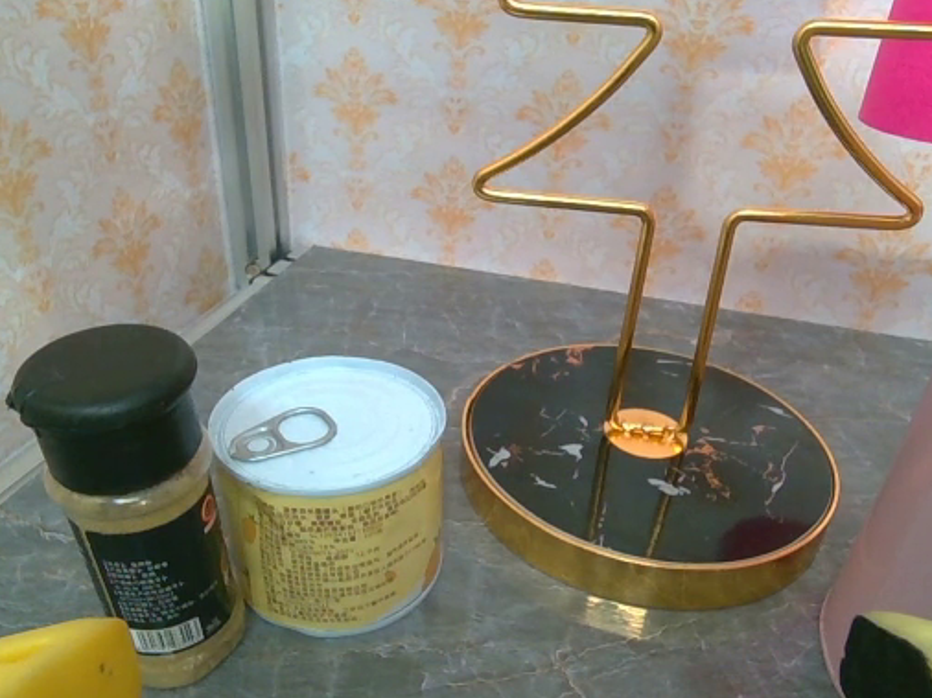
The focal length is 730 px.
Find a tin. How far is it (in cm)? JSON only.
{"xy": [332, 514], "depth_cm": 20.8}
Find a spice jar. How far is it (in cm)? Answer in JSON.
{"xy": [131, 494], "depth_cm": 17.5}
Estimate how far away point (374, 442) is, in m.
0.22
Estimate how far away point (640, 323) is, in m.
0.44
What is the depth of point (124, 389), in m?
0.17
